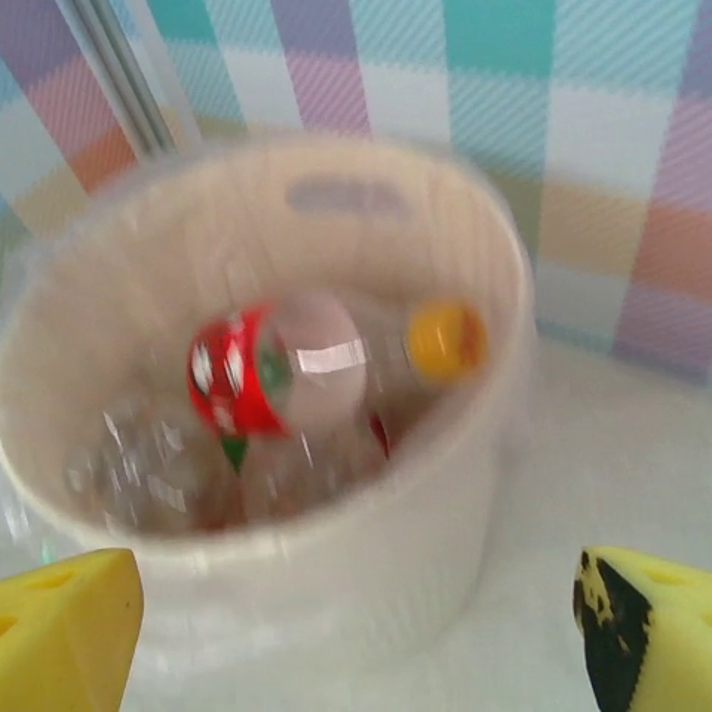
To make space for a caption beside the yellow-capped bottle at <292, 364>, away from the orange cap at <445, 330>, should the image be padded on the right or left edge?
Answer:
Left.
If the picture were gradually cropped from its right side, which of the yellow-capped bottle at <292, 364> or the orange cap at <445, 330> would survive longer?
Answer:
The yellow-capped bottle.
